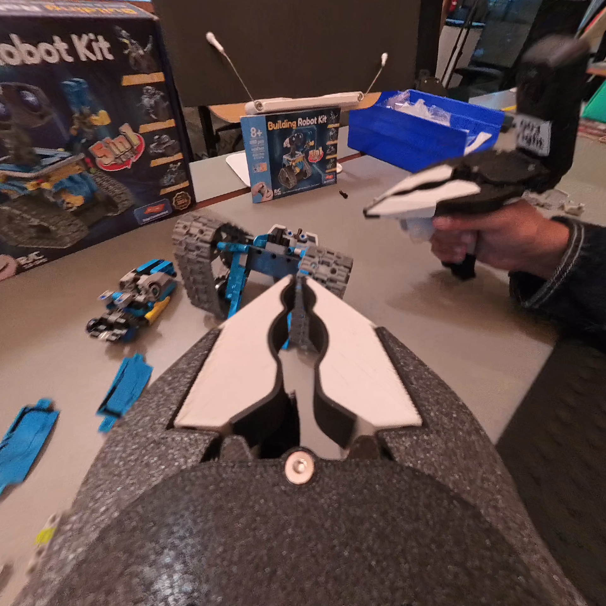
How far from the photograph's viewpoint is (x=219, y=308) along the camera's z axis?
10.57 inches

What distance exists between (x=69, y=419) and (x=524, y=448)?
38.5cm

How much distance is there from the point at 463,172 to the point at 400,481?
0.308 metres

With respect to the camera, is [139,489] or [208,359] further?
[208,359]

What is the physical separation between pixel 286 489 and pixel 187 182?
46.0 centimetres

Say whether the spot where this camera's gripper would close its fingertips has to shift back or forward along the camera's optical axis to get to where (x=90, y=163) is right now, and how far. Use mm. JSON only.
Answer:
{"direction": "forward", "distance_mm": 149}

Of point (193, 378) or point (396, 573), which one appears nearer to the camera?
point (396, 573)

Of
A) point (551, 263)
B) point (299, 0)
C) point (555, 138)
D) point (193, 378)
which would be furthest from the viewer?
point (299, 0)

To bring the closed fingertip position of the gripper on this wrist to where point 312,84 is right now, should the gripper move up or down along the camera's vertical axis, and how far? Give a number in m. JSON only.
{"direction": "up", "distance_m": 0.338}

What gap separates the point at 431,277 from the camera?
0.361 meters

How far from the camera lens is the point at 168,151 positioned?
1.161 ft

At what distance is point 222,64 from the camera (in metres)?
0.349

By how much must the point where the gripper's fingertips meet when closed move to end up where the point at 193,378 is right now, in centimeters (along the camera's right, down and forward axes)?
(-3.2, 3.7, -7.8)

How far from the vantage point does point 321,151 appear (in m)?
0.471

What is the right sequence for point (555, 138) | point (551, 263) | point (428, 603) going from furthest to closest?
point (551, 263)
point (555, 138)
point (428, 603)

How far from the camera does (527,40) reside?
2.342m

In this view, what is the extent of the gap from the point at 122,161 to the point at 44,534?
37.2 cm

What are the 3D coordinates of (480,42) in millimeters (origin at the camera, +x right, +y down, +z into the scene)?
(2771, -4072, 3968)

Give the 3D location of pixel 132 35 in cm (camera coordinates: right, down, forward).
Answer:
(-17.5, -27.4, 26.1)

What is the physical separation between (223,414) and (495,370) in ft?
1.017

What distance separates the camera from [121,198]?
0.349 meters

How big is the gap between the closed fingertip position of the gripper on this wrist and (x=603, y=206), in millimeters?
747

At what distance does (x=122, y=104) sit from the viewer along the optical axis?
0.947ft

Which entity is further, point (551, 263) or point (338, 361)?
point (551, 263)

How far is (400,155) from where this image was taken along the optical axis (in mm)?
575

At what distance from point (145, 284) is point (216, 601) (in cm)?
28.3

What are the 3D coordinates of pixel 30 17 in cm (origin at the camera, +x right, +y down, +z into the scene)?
(-22.9, -24.0, 21.4)
